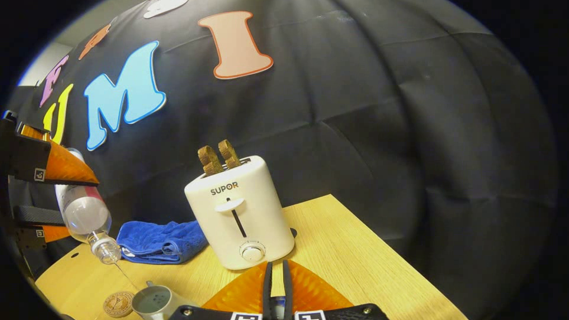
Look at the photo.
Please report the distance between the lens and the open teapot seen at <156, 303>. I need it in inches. Roughly 3.8 in from the viewpoint.
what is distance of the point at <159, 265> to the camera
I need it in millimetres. It's about 259 mm away.
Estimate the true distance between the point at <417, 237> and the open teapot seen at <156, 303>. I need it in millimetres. Around 567 mm, point to point.
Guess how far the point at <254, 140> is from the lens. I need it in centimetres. 46.8 cm.
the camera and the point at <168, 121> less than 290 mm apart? no
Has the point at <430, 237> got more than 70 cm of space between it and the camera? no
